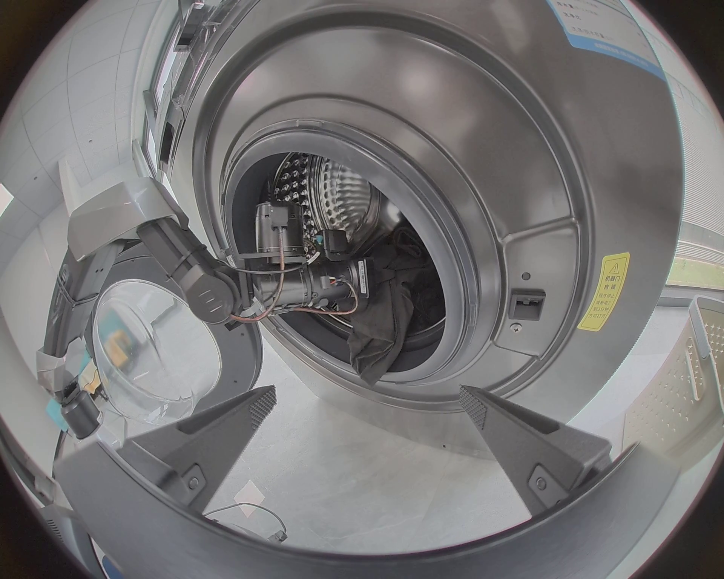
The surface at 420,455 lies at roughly 37.6 centimeters from the camera.
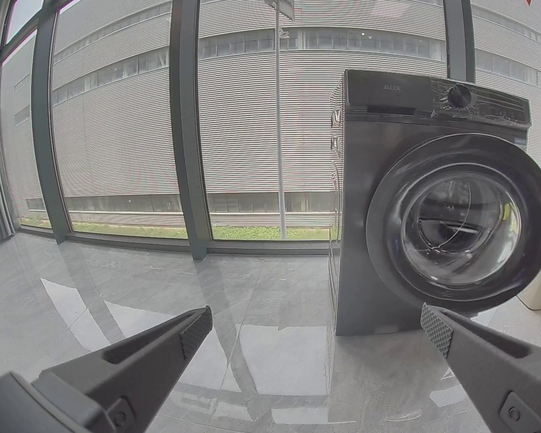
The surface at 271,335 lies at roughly 77.7 centimeters from the camera.
